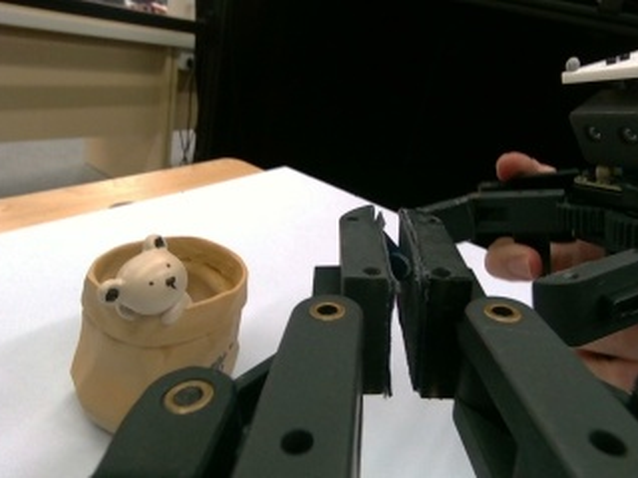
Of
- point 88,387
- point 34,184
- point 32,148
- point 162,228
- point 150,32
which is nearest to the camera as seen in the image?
point 88,387

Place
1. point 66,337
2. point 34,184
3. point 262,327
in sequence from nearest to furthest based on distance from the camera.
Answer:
point 66,337 < point 262,327 < point 34,184

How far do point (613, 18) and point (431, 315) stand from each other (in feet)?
3.57

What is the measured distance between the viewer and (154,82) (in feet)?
5.80

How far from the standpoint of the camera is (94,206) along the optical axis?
1.537 ft

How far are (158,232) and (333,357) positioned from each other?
37.7 cm

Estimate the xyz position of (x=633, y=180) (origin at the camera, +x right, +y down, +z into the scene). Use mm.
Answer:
(135, -25, 177)

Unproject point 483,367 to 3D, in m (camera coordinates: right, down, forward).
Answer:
(0.026, 0.020, 0.067)

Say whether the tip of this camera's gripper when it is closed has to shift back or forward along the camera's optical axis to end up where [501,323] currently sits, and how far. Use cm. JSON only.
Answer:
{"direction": "back", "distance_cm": 4.1}

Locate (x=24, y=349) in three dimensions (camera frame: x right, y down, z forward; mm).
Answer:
(-168, 64, 257)

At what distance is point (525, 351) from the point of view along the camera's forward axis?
0.204 ft

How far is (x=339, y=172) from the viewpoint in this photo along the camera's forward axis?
1.28m

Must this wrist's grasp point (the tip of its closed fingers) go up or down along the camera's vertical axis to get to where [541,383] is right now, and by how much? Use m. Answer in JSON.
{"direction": "down", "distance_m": 0.017}

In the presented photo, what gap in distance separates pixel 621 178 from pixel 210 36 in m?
1.52

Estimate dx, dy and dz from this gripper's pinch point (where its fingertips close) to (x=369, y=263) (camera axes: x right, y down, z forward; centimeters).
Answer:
(-0.6, 0.3, -2.4)

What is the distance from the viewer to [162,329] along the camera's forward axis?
0.19 m

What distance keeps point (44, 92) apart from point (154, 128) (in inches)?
17.49

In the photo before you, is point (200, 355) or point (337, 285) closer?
point (337, 285)

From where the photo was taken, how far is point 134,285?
175 millimetres

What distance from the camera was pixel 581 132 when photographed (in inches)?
7.45

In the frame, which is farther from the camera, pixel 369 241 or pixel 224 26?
pixel 224 26

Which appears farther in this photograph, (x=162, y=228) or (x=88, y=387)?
(x=162, y=228)

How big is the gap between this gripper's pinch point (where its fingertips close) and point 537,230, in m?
0.12

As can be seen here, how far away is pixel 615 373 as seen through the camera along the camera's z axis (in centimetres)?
19.3

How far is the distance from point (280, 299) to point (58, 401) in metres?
0.16

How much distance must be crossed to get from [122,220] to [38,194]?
0.12 m

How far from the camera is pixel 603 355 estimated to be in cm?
19.6
